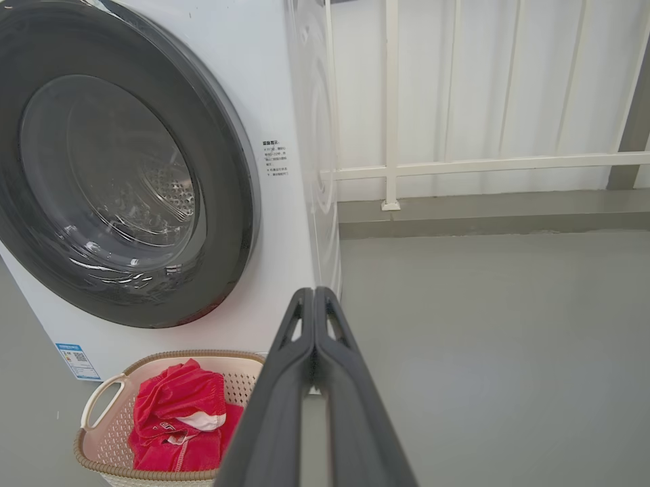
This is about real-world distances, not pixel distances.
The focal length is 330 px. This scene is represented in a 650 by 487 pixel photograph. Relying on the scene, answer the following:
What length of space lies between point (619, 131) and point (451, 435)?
125.0 cm

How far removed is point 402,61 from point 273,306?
972 millimetres

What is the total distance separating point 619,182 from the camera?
50.96 inches

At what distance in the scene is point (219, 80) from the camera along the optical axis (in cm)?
39.3

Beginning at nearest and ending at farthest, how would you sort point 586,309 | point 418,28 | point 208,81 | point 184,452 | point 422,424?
point 208,81 → point 184,452 → point 422,424 → point 586,309 → point 418,28

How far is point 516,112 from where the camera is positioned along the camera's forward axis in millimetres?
1178

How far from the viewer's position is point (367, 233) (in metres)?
1.23

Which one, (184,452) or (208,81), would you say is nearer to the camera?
(208,81)

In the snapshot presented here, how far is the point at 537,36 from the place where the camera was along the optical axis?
1072 mm

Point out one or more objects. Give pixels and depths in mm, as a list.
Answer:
- white railing [513,162]: 1203 mm

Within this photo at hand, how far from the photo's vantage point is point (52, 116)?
0.45 m

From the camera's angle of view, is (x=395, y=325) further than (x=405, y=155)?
No

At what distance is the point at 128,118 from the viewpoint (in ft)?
1.49

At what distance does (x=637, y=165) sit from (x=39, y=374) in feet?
6.62

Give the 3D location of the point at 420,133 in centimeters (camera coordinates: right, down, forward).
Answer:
(33.6, -39.5, 121.4)

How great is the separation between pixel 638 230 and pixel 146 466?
1.49 meters

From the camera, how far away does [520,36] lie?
3.505 ft

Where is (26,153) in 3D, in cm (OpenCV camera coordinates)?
(-45.9, -13.8, 46.6)
